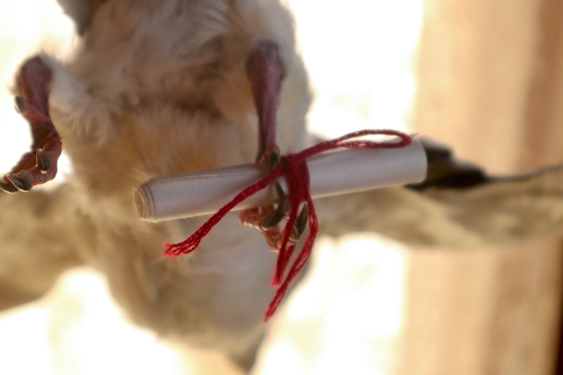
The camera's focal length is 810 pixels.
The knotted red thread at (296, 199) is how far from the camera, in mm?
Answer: 171
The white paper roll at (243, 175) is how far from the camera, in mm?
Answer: 172
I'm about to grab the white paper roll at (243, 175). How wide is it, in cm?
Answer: 0.9
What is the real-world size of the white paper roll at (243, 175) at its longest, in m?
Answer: 0.063
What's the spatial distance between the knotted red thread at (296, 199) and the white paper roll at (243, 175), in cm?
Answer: 1.2
